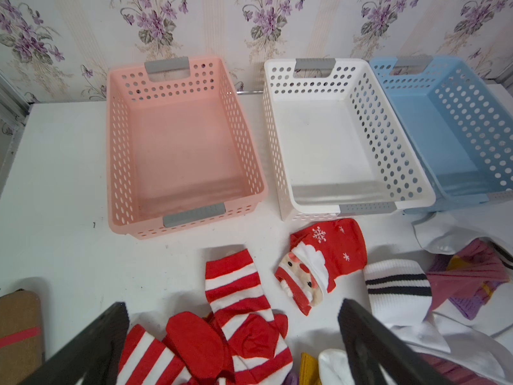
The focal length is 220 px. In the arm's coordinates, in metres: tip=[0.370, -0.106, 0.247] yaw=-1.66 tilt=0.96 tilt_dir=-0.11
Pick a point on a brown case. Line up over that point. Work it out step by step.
Brown case: at (9, 333)
Where the gripper would land: (229, 313)
Offset right in the picture ≈ -0.259 m
Offset up in the picture ≈ -0.019 m
Picture right, in the arm's axes = (cos(yaw), sin(yaw)) = (cos(-1.66), sin(-1.66)) = (-0.089, -0.996)
Picture up, in the arm's axes = (-sin(yaw), cos(yaw)) = (0.996, -0.089)
Move = offset right × picture right + offset up × picture up = -0.259 × (-0.089, -0.996) + (-0.019) × (0.996, -0.089) = (0.004, 0.260) m
Goal = tip + move = (0.370, -0.106) + (0.004, 0.260) = (0.374, 0.154) m
Length of the move = √(0.004² + 0.260²) = 0.260 m
Lined up before the move (within 0.02 m)? 0.260 ≥ 0.02, so no
